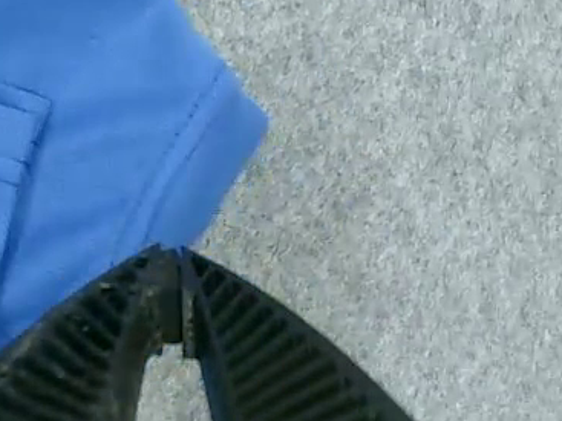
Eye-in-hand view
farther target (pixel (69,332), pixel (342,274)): Pixel (342,274).
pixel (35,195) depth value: 0.189 m.
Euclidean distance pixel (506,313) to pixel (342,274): 0.110 m.
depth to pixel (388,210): 0.287 m.
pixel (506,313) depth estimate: 0.345 m.
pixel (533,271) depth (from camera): 0.352 m.
